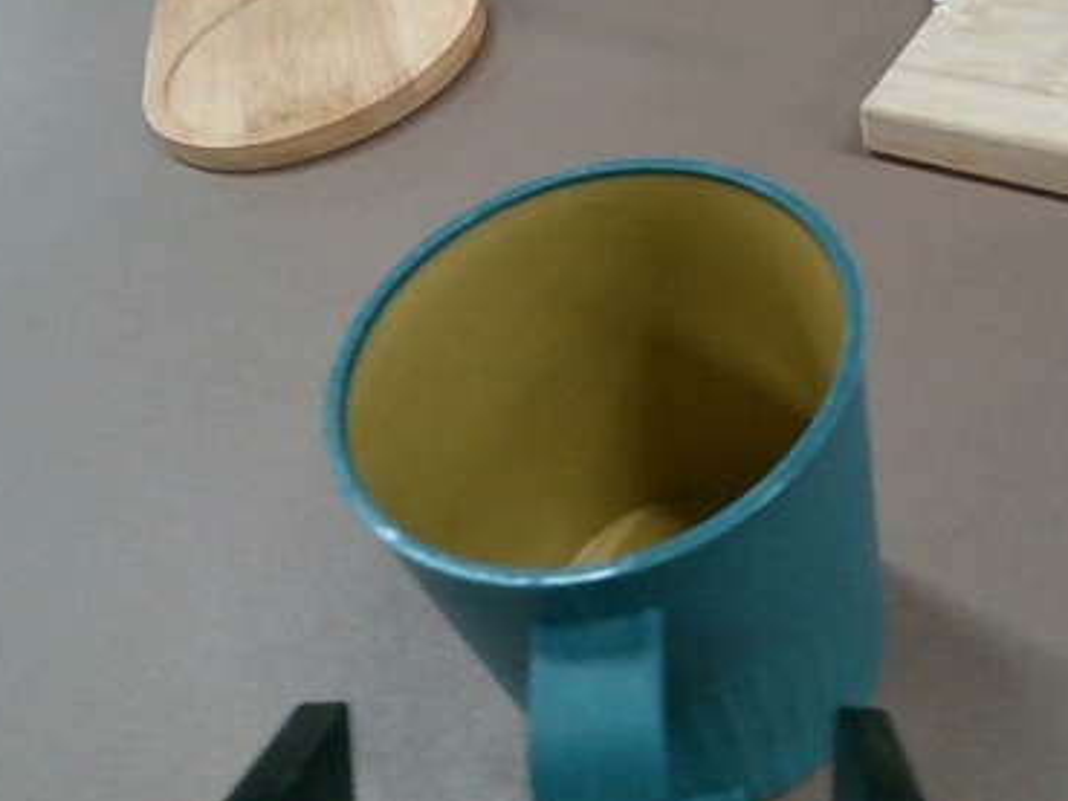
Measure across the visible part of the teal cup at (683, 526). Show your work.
Physical span ≈ 11.8 cm
Edge pixels: (496, 201), (820, 762)
Apparent span = √((820 − 496)² + (762 − 201)²) = 648 px
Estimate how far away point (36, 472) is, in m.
0.32
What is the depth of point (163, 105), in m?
0.43
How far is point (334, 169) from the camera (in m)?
0.39
